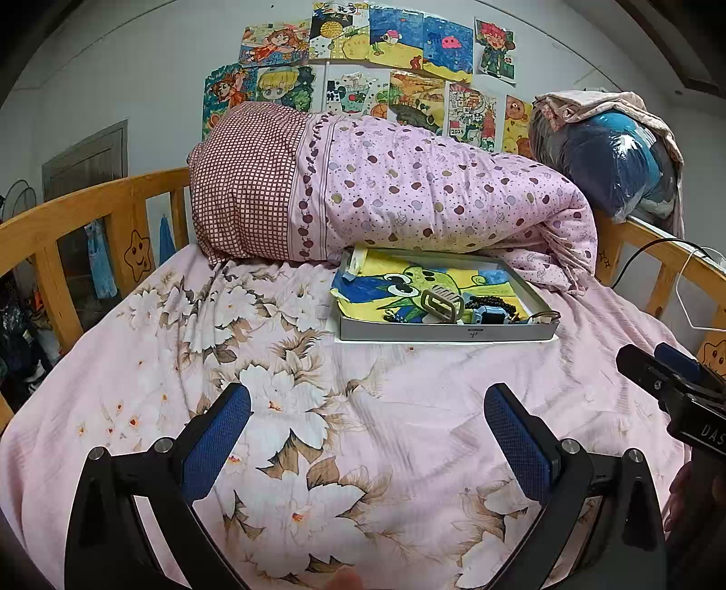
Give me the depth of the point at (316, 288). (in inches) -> 18.2
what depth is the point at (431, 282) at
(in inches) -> 19.9
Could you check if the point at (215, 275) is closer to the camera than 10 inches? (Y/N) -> N
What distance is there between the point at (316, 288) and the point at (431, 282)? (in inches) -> 8.3
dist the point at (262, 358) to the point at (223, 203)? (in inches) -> 12.7
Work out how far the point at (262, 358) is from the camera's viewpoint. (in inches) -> 11.9
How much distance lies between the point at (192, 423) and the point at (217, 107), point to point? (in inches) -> 50.4
